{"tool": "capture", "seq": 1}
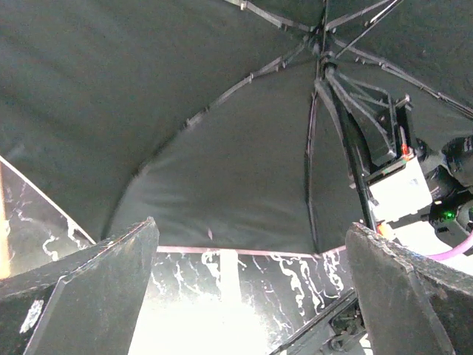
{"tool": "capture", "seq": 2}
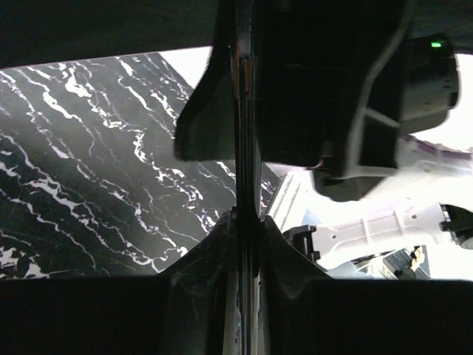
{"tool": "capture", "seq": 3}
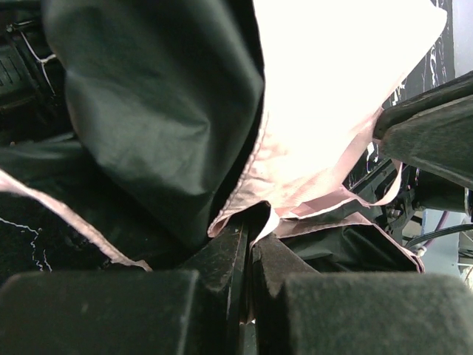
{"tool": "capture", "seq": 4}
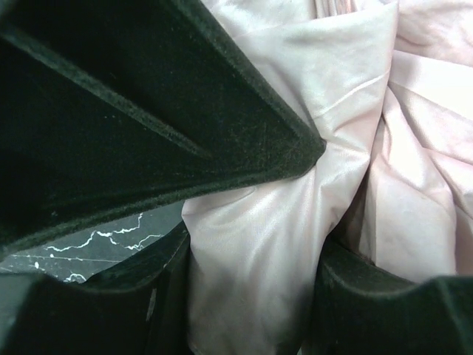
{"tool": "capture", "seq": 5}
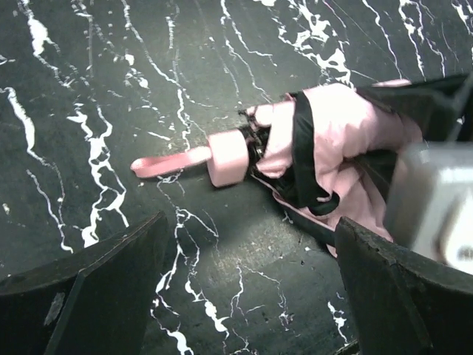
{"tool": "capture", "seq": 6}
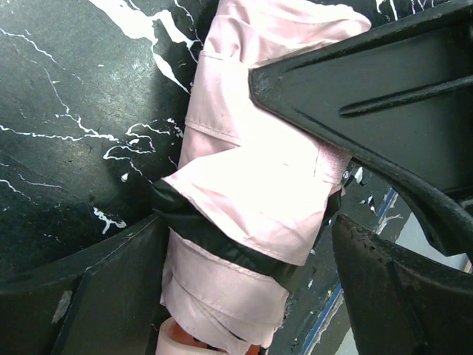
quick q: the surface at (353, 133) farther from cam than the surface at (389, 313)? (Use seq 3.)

yes

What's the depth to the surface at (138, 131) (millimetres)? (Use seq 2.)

585 mm or so.

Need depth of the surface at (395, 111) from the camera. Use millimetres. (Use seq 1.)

Estimated at 334 mm.

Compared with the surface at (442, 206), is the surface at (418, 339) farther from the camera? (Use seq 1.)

no

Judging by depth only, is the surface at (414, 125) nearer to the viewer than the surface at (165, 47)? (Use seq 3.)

no

